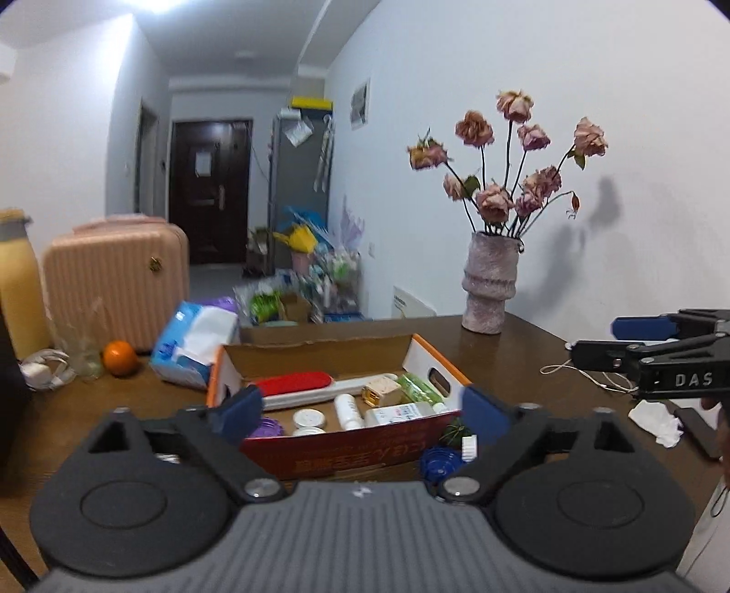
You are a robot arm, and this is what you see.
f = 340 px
The camera sees the surface at column 282, row 148 at a depth of 2.85 meters.
From where the picture was taken, the surface at column 122, row 153 is about 2.26 meters away.
From the look of it, the surface at column 477, row 143 is 0.57 meters from the camera.
The distance from the camera to the surface at column 406, row 61 is 1.52 meters.
Weighing the surface at column 238, row 231 against the surface at column 647, row 315 for camera distance, the nearer is the surface at column 647, row 315.
